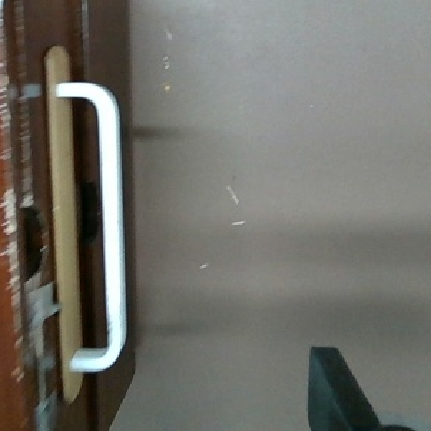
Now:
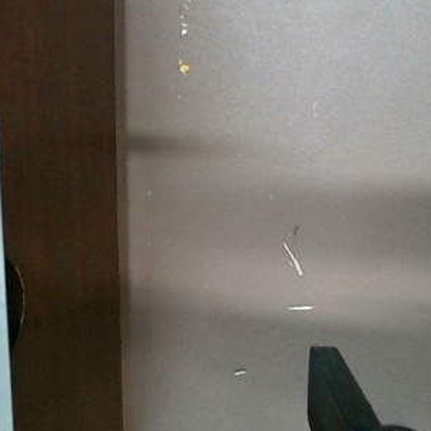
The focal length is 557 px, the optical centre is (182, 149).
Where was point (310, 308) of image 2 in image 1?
[243, 223]
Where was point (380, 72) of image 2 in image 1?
[275, 88]
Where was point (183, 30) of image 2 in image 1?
[166, 66]
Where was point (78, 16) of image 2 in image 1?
[113, 60]
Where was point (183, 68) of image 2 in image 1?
[166, 87]
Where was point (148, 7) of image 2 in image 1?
[144, 52]
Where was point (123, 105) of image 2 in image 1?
[130, 110]
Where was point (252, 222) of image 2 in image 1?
[208, 175]
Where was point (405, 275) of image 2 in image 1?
[294, 199]
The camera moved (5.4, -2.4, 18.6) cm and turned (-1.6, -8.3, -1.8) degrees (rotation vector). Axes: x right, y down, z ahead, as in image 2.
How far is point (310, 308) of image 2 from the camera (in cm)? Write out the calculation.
Same point in image 1: (243, 223)
Lens distortion: small
With the camera's turn undone = (243, 223) rotated by (1.6, 8.3, 1.8) degrees = (324, 212)
Parallax in y = 212 - 308 = -96 px
Pixels from centre = 212 - 149 = 63 px
Depth = (focal length * move down - pixels from centre * move ahead) / parallax = (557 * (-2.4) - 63 * 18.6) / (-96) = (-1336.8 - 1171.8) / (-96) = -2508.6 / (-96) = 26.1 cm
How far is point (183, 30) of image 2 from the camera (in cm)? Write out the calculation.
Same point in image 1: (166, 66)
Lens distortion: small
With the camera's turn undone = (166, 66) rotated by (1.6, 8.3, 1.8) degrees = (250, 50)
Parallax in x = 250 - 183 = 67 px
Pixels from centre = 250 - 182 = 68 px
Depth = (focal length * move right - pixels from centre * move ahead) / parallax = (557 * 5.4 - 68 * 18.6) / 67 = (3007.8 - 1264.8) / 67 = 1743 / 67 = 26.0 cm
